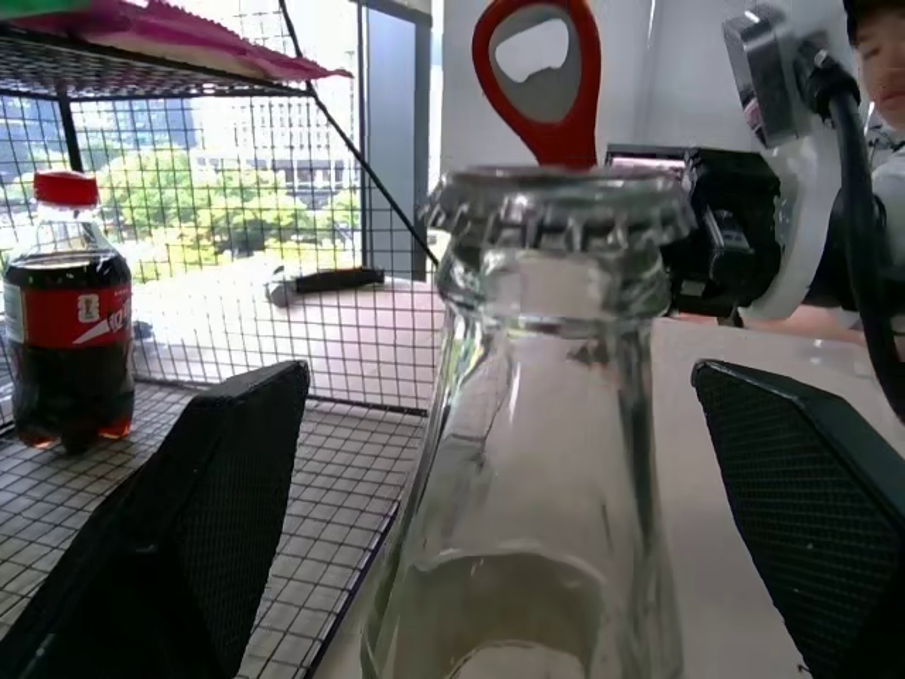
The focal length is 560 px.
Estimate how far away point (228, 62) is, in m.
0.240
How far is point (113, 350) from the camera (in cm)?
30.8
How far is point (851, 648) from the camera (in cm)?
6.1
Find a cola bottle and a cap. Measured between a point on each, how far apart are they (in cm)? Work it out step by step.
Cola bottle: at (67, 282), depth: about 28.8 cm
Cap: at (58, 187), depth: about 29.7 cm
Offset across the image: about 5.4 cm
Depth offset = 29.7 - 28.8 = 0.9 cm
Total distance = sqrt(offset across the image^2 + depth offset^2) = sqrt(5.4^2 + 0.9^2) = 5.5 cm
